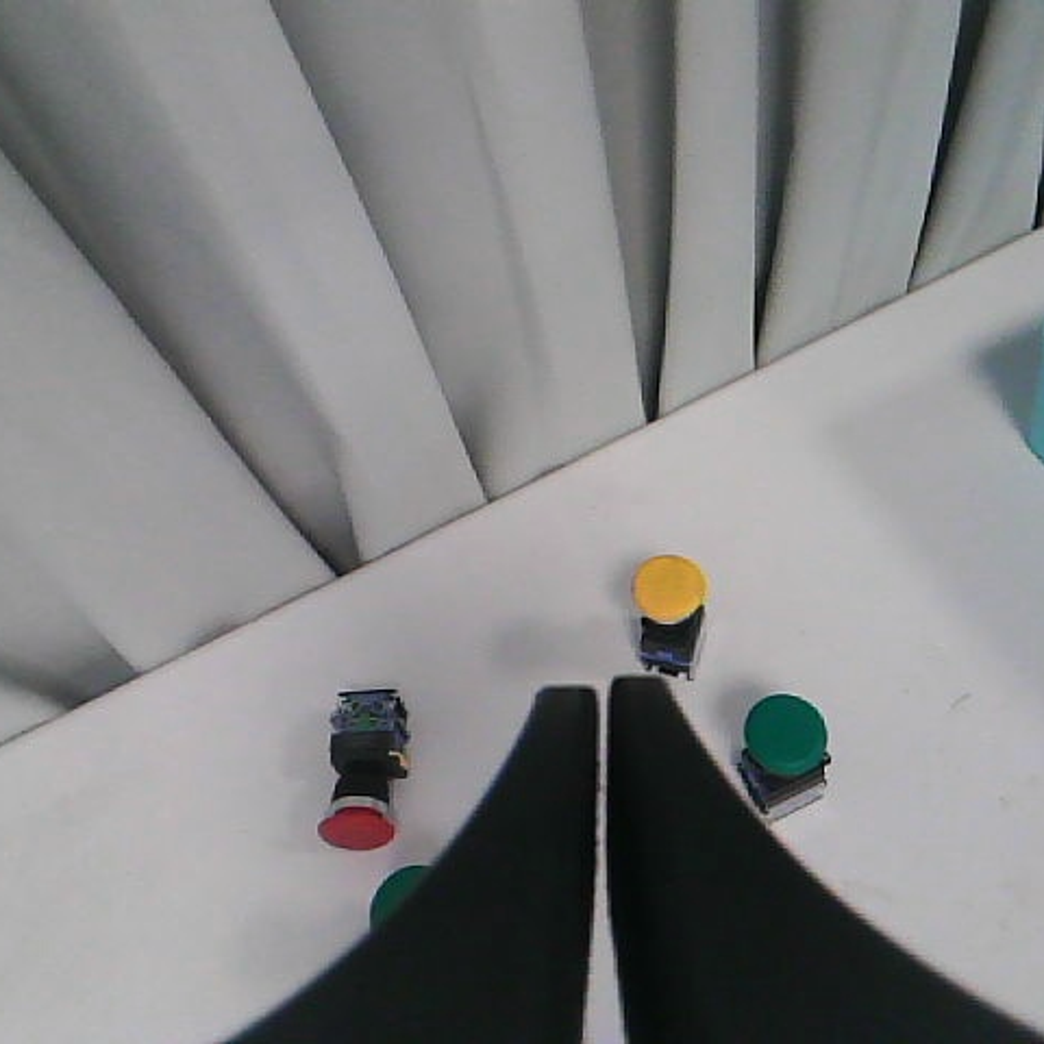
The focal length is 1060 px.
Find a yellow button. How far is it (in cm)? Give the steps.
Position in the image: (670, 586)
Opposite edges: (634, 589), (705, 589)
Span in pixels = 705 - 634 = 71 px
Physical span ≈ 3.7 cm
Depth = focal length × physical span / span in pixels = 1060 × 3.7 / 71 = 55.2 cm
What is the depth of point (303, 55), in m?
0.421
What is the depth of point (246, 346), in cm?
49.2
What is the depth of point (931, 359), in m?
0.707
